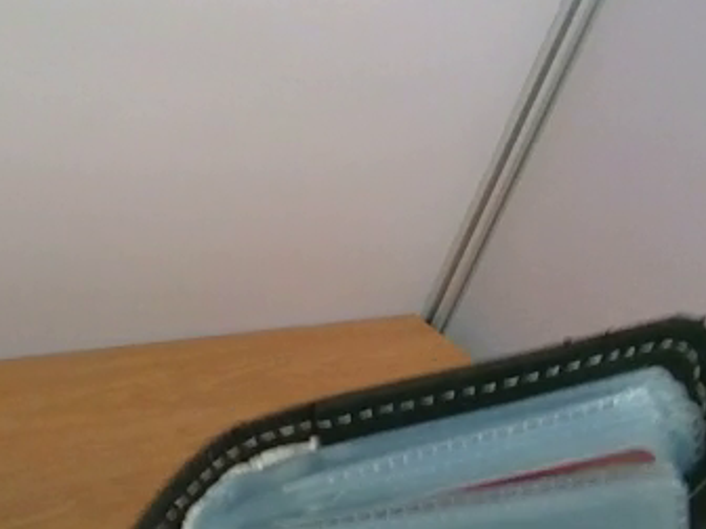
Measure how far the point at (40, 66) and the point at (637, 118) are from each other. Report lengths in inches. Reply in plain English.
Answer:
22.8 in or so.
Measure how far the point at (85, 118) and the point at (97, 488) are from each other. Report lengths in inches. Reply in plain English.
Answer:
10.2 in or so.
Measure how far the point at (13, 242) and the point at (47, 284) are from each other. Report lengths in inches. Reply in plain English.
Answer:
2.0 in or so.
